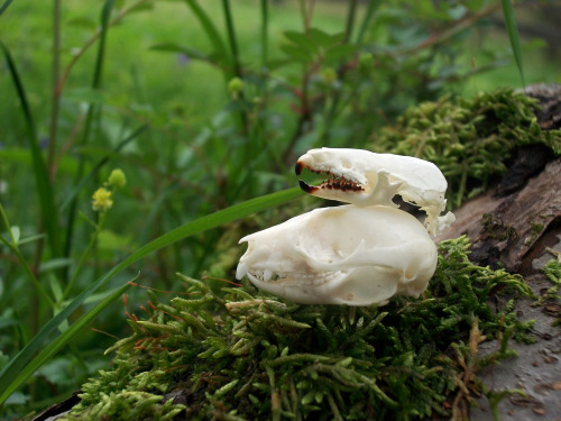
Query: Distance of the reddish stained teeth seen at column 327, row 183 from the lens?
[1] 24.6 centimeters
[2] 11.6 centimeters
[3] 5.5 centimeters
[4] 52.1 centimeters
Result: [2] 11.6 centimeters
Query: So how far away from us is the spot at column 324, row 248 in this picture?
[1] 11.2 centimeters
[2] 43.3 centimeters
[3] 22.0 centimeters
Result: [1] 11.2 centimeters
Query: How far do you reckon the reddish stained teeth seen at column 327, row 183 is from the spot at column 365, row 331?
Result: 2.2 centimeters
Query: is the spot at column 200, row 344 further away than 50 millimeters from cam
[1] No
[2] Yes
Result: [2] Yes
